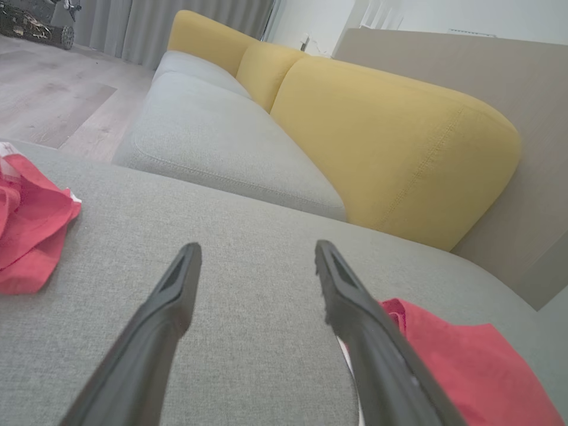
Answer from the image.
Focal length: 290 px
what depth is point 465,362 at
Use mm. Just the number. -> 252
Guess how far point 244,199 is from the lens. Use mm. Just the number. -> 463
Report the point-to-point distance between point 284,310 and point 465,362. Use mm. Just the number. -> 160
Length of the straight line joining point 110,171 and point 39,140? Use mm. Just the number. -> 986
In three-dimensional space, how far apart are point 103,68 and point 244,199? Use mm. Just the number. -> 2693
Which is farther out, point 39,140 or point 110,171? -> point 39,140
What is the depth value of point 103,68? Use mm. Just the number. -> 2359
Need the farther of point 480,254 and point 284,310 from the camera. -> point 480,254
